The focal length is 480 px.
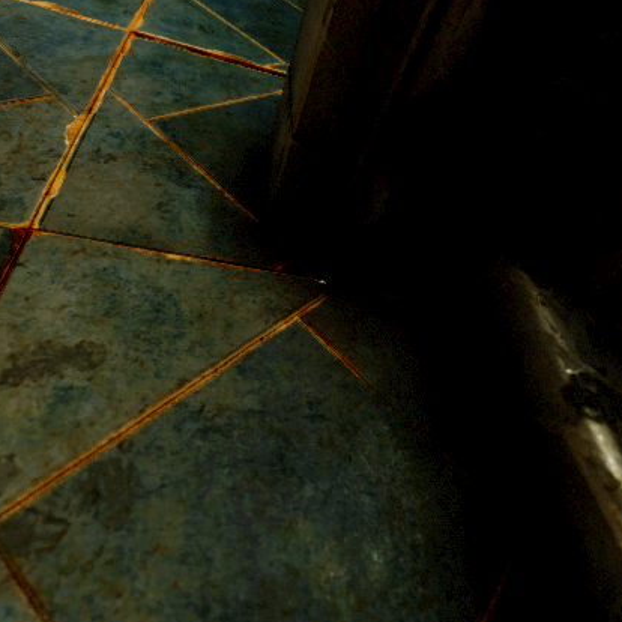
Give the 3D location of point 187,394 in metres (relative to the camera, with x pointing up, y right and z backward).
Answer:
(-0.15, -0.22, -0.87)

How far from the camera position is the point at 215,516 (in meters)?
0.76

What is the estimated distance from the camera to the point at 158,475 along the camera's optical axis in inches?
30.3

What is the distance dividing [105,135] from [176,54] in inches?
24.3

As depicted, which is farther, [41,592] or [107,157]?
[107,157]

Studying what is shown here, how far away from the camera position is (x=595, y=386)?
78 centimetres

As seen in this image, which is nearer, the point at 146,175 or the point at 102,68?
the point at 146,175

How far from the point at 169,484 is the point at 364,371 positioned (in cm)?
44

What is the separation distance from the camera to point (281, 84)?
5.90 ft

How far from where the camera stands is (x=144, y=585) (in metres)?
0.68

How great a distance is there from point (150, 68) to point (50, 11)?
1.38 ft

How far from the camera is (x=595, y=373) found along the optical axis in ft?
2.62

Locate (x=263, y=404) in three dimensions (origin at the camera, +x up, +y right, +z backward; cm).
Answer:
(-17, -9, -90)

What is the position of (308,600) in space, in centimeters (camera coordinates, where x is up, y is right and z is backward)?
(-42, 0, -73)

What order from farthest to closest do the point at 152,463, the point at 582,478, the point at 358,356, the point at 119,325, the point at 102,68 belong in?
1. the point at 102,68
2. the point at 358,356
3. the point at 119,325
4. the point at 152,463
5. the point at 582,478

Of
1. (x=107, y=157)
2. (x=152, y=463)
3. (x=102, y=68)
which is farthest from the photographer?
(x=102, y=68)

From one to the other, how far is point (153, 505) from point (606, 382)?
74 centimetres

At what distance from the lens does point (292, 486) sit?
2.70ft

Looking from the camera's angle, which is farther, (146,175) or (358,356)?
(146,175)

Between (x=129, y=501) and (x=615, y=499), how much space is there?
0.68 meters

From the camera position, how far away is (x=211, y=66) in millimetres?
1722

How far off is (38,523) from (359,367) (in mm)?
616

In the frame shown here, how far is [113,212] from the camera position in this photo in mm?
1122
